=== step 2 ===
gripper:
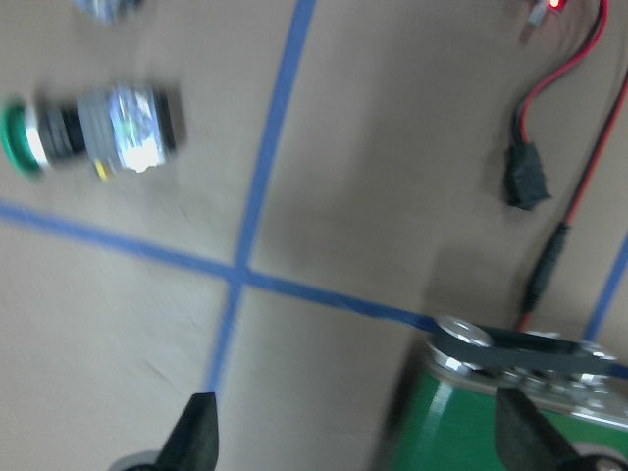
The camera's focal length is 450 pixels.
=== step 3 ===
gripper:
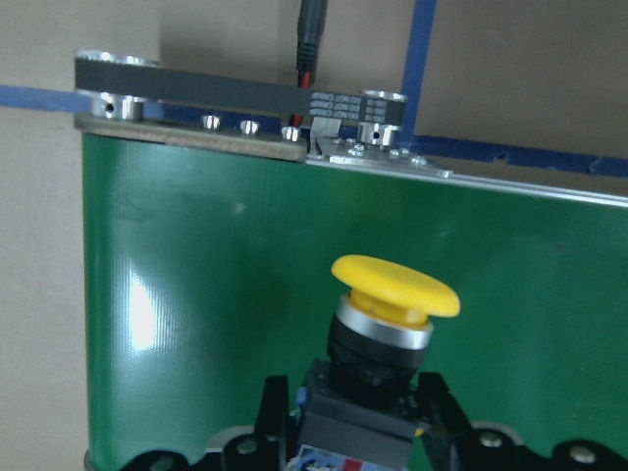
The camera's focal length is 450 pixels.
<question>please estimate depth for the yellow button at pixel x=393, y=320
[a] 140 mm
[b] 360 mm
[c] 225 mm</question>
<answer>[a]</answer>
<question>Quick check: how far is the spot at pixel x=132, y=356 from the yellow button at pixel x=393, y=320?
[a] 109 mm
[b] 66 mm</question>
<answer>[a]</answer>
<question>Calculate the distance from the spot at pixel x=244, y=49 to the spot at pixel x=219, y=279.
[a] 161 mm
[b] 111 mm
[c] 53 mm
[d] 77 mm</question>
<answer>[b]</answer>
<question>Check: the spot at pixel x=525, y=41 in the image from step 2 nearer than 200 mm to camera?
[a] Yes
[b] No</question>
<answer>[b]</answer>
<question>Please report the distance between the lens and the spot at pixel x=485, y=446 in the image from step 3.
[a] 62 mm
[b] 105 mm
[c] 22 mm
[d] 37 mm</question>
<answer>[b]</answer>
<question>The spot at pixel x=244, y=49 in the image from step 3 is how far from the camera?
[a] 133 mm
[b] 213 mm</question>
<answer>[b]</answer>
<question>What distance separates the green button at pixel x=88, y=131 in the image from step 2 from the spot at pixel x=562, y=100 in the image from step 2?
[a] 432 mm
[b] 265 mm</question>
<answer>[b]</answer>
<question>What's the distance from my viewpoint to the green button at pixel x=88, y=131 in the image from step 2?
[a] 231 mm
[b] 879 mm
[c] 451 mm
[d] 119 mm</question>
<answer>[a]</answer>
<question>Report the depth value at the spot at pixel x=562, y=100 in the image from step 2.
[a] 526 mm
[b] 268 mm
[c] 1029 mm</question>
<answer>[b]</answer>
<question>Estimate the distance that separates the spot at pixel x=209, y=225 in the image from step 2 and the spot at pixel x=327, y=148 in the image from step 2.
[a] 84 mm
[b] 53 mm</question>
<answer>[a]</answer>
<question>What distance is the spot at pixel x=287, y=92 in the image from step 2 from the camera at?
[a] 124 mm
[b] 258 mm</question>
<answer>[b]</answer>
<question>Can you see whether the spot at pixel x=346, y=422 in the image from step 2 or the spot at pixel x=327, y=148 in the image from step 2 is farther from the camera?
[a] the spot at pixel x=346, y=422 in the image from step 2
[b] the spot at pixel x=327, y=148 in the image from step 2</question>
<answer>[a]</answer>
